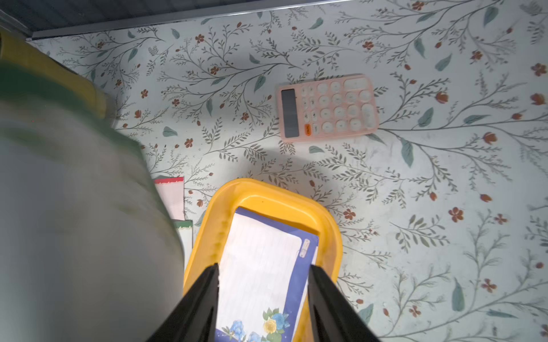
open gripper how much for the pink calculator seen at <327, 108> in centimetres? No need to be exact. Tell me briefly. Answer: Probably around 9 cm.
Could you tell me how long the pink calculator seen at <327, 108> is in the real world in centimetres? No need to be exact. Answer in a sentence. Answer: It's about 14 cm long.
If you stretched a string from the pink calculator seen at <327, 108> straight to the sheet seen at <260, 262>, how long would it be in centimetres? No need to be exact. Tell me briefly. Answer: About 23 cm apart.
